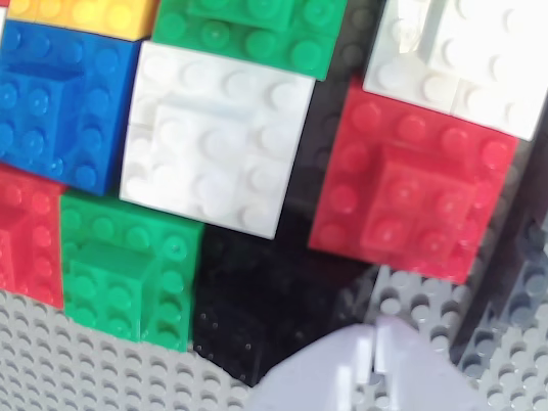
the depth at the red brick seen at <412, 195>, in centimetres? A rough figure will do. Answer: The red brick seen at <412, 195> sits about 9 centimetres away.
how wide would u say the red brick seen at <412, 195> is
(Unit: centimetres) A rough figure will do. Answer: My estimate is 3 centimetres.
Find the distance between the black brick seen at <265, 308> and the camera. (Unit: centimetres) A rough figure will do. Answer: I'd say 11 centimetres.
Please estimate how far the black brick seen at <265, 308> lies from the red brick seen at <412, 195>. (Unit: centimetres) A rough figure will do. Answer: About 4 centimetres apart.
